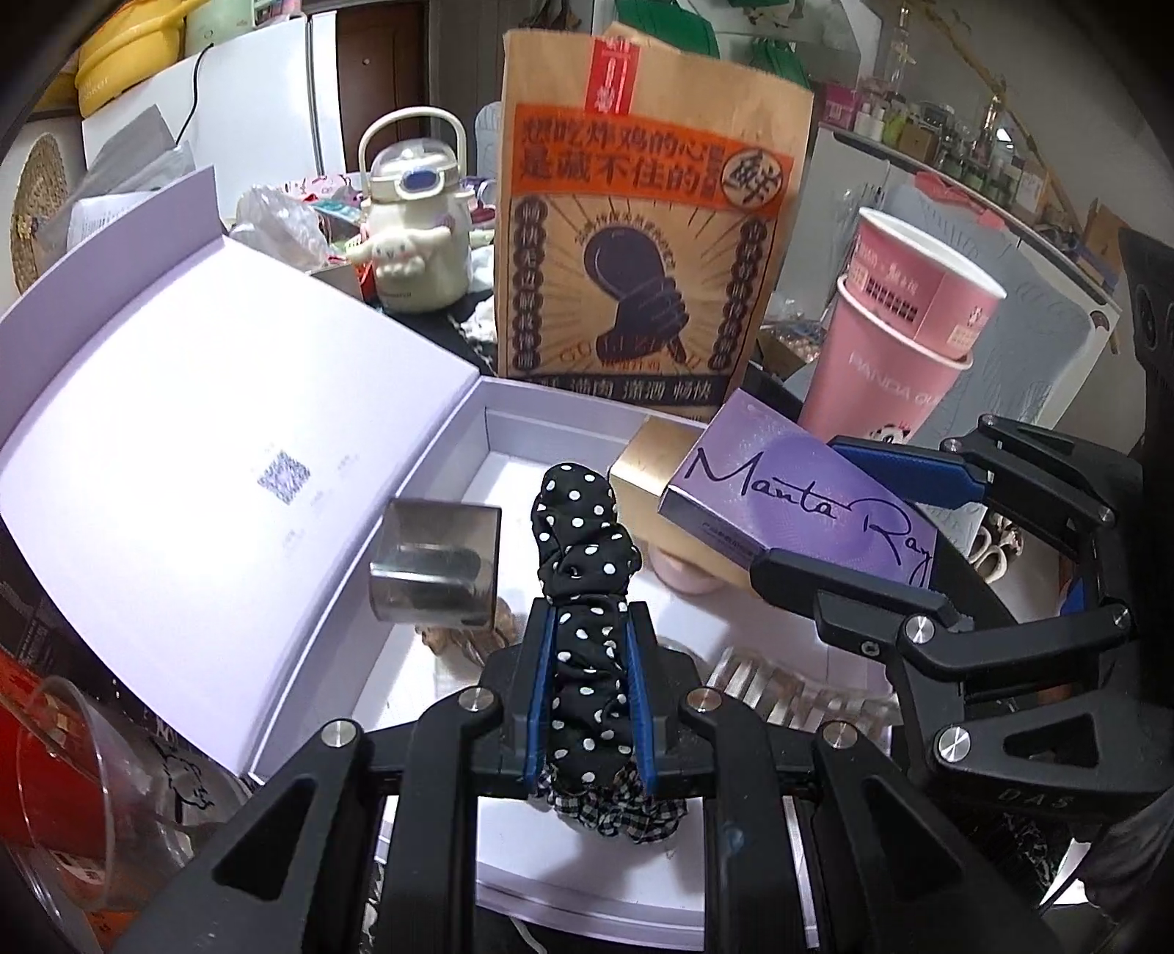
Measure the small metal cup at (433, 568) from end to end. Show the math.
Physical size ≈ 4.5 cm
Edge pixels: (430, 626), (437, 500)
Size in pixels = √((437 − 430)² + (626 − 500)²) = 126 px
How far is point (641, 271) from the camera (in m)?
0.209
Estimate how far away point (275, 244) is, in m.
0.248
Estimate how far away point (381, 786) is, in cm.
6.4
